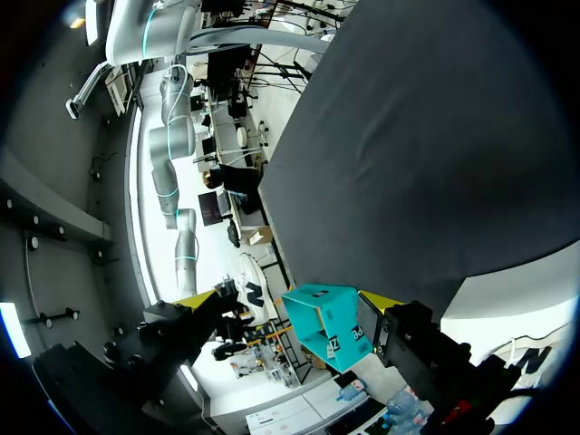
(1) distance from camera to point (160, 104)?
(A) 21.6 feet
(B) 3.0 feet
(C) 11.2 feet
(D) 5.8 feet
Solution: C
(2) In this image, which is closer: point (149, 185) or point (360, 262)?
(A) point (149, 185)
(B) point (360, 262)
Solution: B
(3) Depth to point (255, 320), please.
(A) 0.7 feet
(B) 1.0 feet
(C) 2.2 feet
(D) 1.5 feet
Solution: C
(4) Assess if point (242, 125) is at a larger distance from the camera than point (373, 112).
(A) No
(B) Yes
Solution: B
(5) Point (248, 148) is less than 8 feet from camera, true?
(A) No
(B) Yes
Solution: A
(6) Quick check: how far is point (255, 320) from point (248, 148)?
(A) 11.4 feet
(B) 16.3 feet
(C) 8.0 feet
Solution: A
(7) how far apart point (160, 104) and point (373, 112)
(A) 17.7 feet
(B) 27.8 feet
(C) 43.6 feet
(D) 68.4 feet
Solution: A
